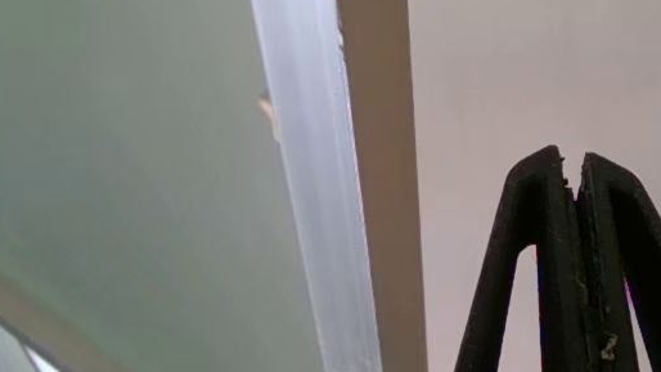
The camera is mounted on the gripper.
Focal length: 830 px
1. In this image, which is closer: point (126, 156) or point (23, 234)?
Looking at point (126, 156) and point (23, 234), the camera sits closer to point (126, 156).
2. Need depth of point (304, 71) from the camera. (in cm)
Point (304, 71) has a depth from the camera of 17.9 cm.
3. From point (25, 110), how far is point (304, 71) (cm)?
The distance separating point (25, 110) and point (304, 71) is roughly 21.1 cm.
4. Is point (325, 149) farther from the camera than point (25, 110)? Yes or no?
no
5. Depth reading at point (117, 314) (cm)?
Point (117, 314) lies at roughly 44.4 cm from the camera.
